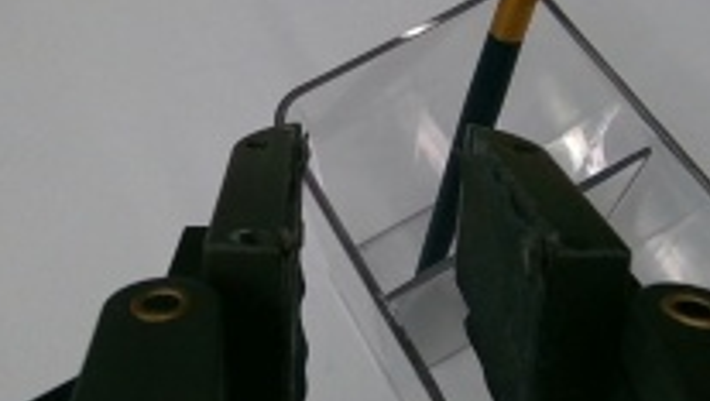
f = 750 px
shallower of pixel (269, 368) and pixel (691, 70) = pixel (269, 368)
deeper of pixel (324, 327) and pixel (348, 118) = pixel (324, 327)
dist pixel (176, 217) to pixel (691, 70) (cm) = 18.2
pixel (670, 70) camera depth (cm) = 25.9
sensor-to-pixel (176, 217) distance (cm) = 24.9
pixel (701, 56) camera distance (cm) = 26.0
